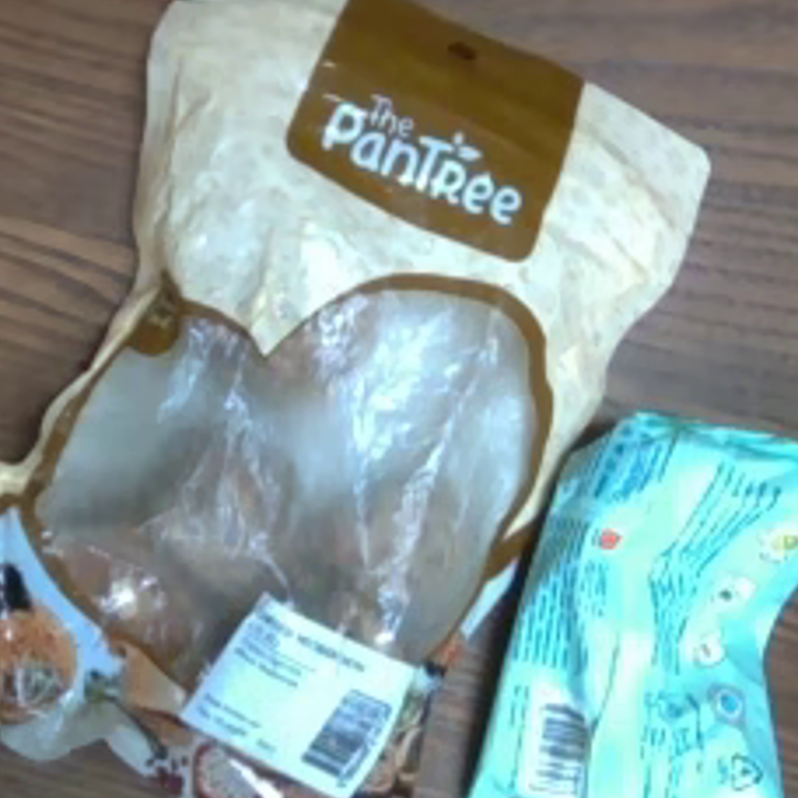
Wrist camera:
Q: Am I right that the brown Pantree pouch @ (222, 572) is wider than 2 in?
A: Yes.
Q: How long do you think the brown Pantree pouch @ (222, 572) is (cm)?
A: 21 cm.
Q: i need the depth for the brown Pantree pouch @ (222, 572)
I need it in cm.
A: 28 cm.
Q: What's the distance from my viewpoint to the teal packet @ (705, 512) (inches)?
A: 11 in.
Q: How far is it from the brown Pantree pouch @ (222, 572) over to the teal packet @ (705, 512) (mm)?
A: 122 mm.
